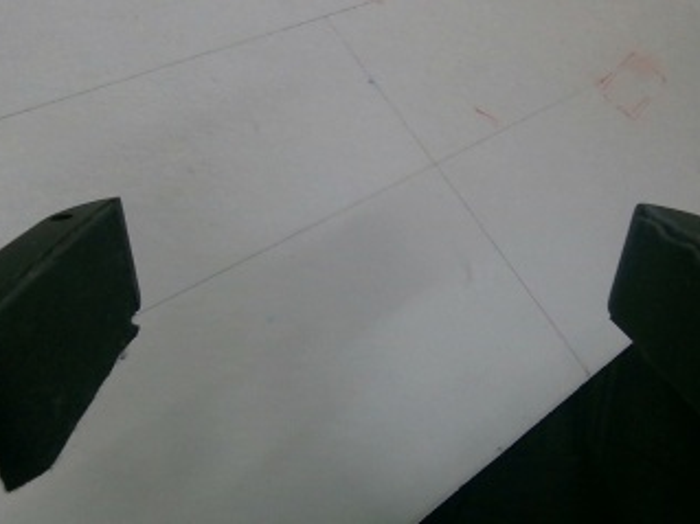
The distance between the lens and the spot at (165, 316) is 16.3 centimeters.
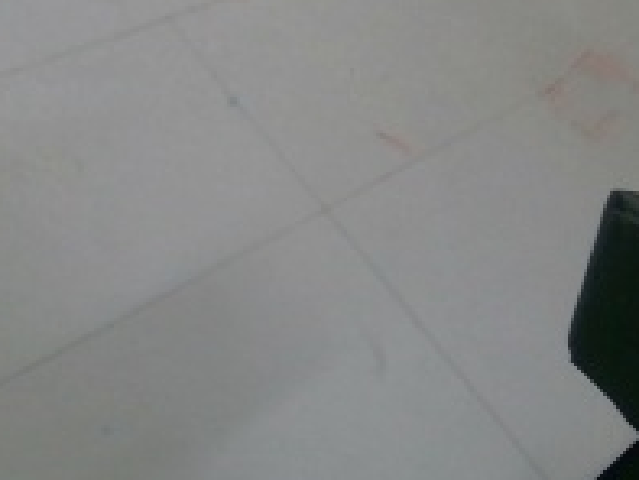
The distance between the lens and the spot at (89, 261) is 19.4 centimeters.
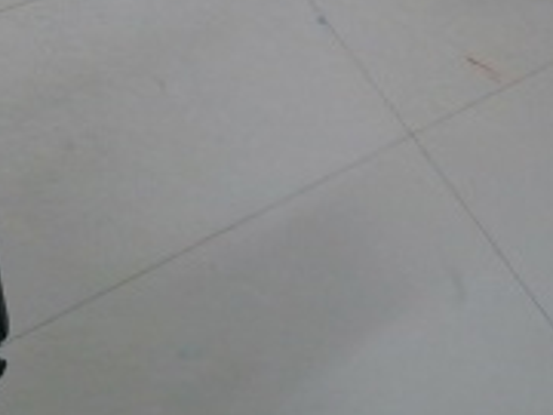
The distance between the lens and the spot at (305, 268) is 18.6 centimeters.
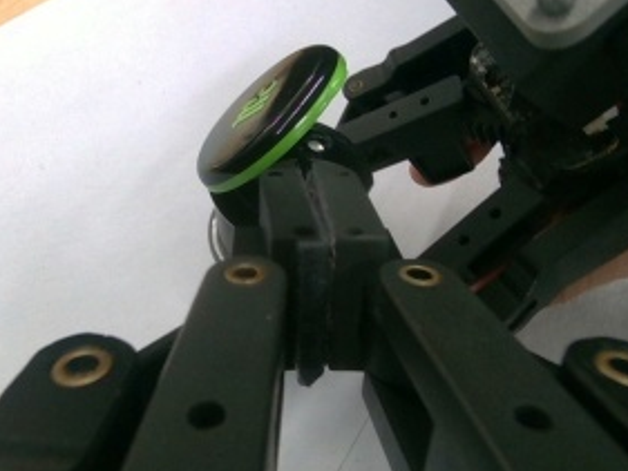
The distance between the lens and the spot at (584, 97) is 10.3 centimeters.
